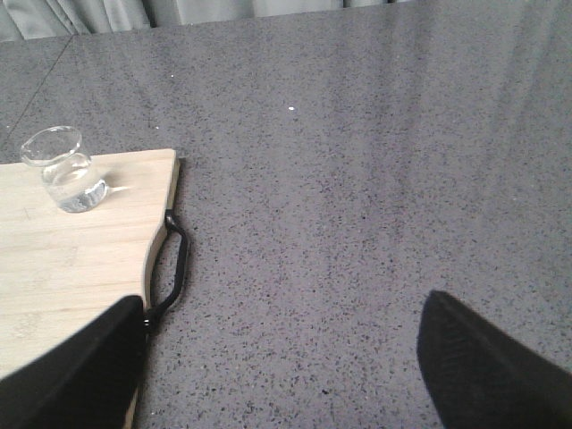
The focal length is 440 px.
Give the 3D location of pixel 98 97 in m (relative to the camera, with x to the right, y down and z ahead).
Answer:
(-0.238, -0.133, 0.549)

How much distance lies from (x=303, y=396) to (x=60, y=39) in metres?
0.646

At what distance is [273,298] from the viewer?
13.03 inches

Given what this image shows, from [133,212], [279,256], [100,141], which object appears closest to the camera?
[279,256]

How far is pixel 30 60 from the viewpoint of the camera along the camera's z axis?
634 mm

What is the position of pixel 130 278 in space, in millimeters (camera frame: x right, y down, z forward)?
(-121, 56, 333)

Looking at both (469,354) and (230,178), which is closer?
(469,354)

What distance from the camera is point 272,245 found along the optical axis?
0.366m

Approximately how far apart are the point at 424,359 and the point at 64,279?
0.997 ft

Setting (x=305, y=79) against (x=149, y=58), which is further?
(x=149, y=58)

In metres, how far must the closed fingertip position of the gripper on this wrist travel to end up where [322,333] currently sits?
0.201

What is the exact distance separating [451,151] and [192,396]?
31.4 cm

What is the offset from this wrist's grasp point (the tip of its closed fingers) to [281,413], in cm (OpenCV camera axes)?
(-0.5, 9.8, 15.7)

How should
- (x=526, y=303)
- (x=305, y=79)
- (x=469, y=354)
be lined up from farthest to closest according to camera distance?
(x=305, y=79) → (x=526, y=303) → (x=469, y=354)

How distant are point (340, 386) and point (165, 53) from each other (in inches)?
20.08

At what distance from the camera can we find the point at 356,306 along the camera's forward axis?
12.64 inches

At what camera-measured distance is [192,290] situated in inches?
13.48

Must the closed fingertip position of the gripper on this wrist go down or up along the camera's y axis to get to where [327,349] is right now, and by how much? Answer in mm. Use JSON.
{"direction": "down", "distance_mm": 67}

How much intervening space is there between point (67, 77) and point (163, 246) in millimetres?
352

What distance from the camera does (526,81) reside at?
0.493 metres

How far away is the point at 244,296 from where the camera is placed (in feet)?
1.096

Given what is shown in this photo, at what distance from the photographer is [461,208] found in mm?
375

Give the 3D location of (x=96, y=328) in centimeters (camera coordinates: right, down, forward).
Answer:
(-4.1, 2.6, 9.3)

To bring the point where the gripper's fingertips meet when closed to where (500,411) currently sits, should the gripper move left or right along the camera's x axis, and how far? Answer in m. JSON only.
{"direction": "right", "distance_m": 0.038}

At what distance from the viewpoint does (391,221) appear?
37.3 centimetres

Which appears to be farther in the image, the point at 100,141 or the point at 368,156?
the point at 100,141

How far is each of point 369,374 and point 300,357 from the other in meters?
0.046
